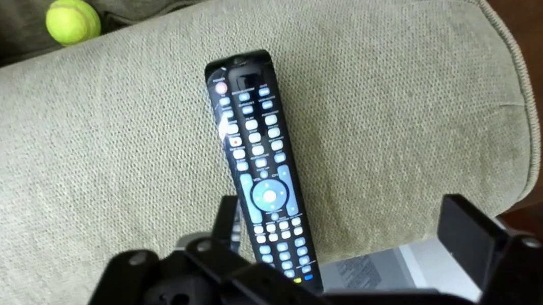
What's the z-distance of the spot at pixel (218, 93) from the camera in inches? 9.7 inches
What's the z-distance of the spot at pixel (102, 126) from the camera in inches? 11.8 inches
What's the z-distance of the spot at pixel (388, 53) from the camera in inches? 11.6 inches
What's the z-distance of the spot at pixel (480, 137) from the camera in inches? 11.8 inches
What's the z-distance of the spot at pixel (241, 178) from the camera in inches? 10.4 inches
